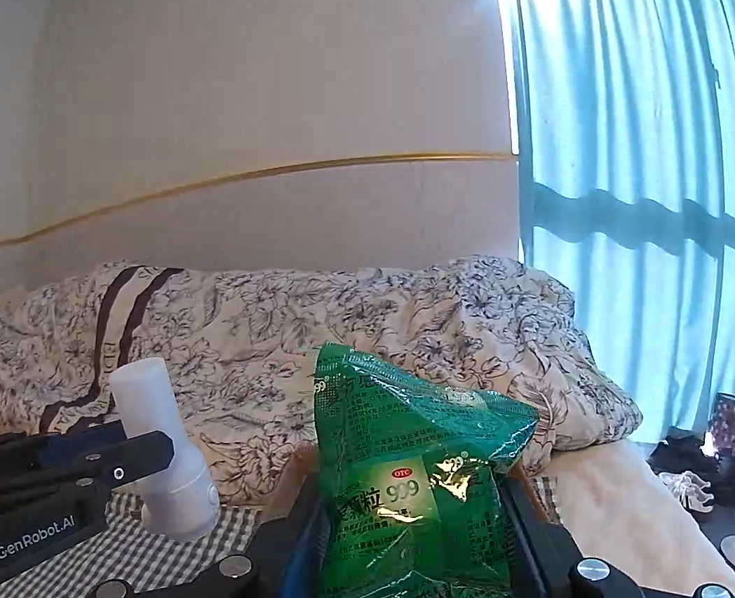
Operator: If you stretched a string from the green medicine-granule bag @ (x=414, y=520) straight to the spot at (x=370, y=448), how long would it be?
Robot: approx. 0.8in
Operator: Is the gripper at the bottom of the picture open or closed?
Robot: Partly open, around a green packet
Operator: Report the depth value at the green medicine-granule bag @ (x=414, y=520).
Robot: approx. 3.5in
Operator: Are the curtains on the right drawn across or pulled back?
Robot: The curtains are drawn across, with daylight glowing through them.
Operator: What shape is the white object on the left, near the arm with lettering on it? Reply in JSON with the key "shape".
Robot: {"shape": "roughly cylindrical, with a narrower upper part and a wider rounded lower part"}
